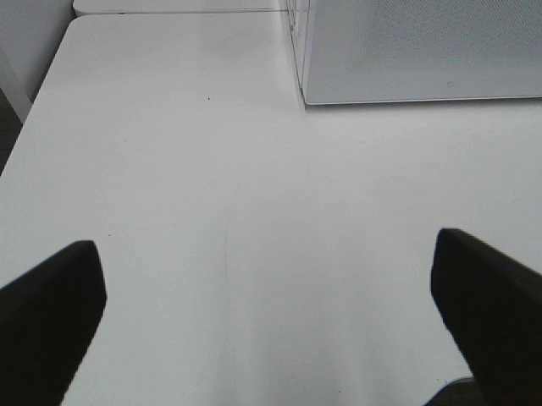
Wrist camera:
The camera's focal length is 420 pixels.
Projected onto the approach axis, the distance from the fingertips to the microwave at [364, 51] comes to 0.388 meters.
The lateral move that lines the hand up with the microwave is 0.112 meters to the right.
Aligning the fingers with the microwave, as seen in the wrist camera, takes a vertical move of 0.045 meters up.
